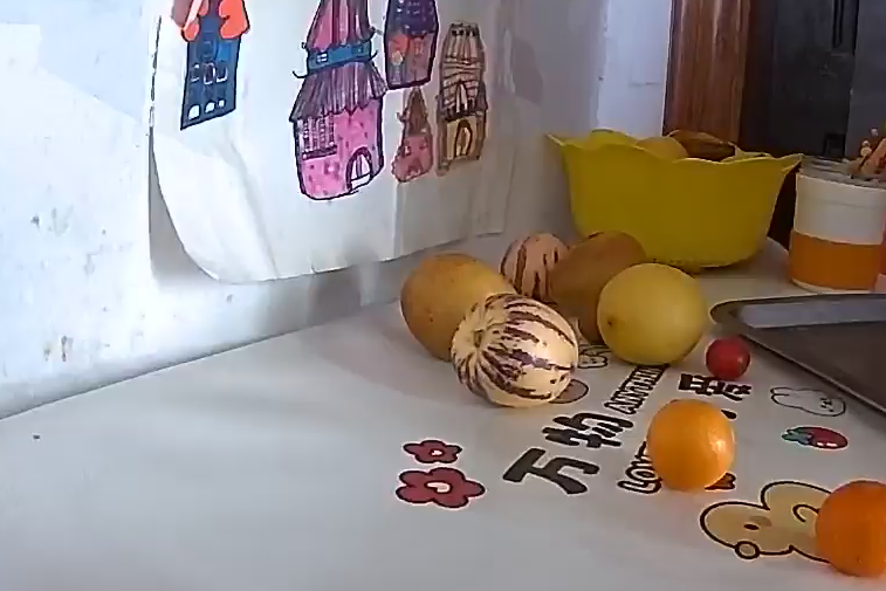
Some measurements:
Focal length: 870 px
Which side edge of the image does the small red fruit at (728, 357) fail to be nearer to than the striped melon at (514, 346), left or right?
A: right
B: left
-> B: left
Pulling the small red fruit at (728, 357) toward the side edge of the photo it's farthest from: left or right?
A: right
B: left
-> B: left
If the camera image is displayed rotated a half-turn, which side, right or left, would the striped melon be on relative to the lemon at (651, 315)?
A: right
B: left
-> A: right
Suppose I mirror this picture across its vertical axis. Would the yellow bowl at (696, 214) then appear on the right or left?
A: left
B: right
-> A: left
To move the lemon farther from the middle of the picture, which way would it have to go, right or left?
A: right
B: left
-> A: right
